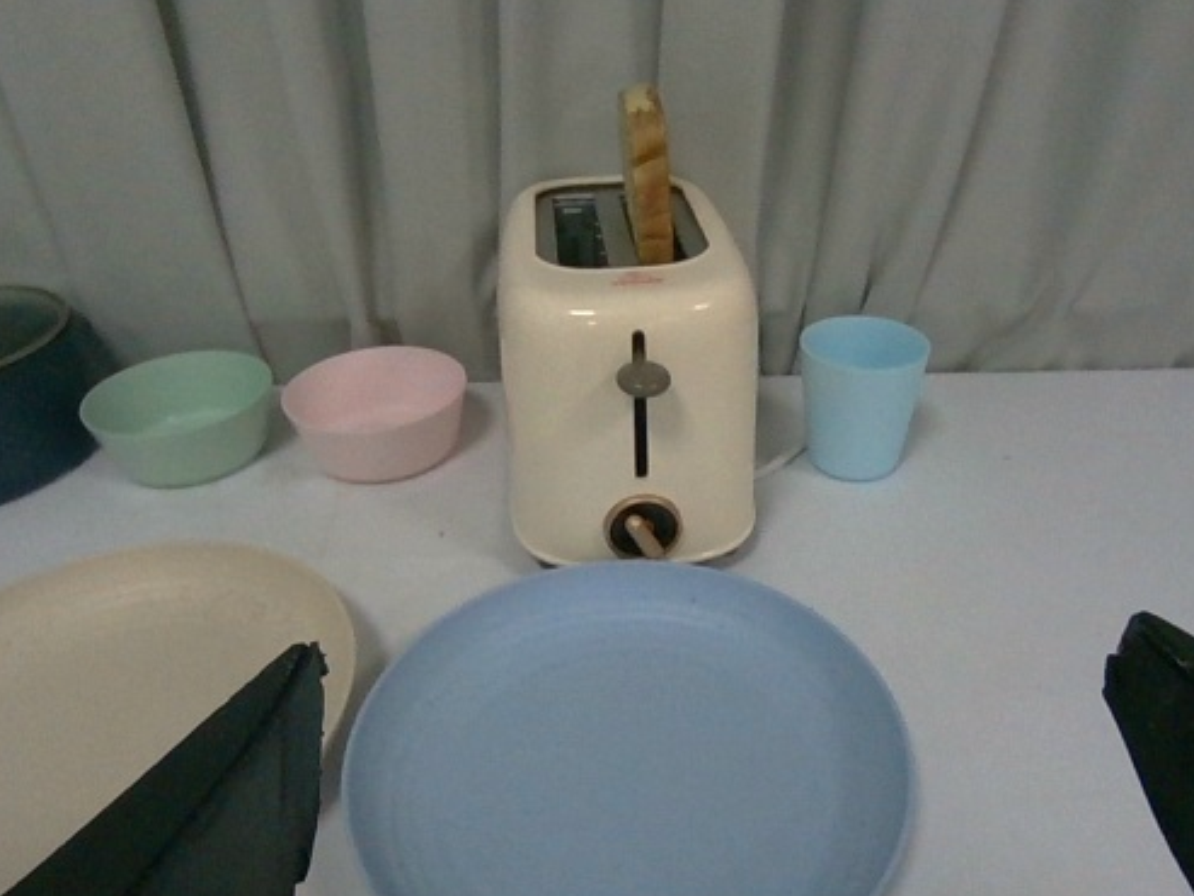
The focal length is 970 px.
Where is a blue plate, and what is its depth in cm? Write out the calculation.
Pixel: (623, 785)
Edge pixels: (342, 782), (911, 782)
Apparent span = 911 − 342 = 569 px
Physical span ≈ 22.3 cm
Depth = focal length × physical span / apparent span = 970 × 22.3 / 569 = 38.0 cm
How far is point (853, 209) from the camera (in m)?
0.63
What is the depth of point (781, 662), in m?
0.45
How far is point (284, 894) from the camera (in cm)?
8.7
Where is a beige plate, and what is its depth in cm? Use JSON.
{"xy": [44, 710], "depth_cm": 44.2}
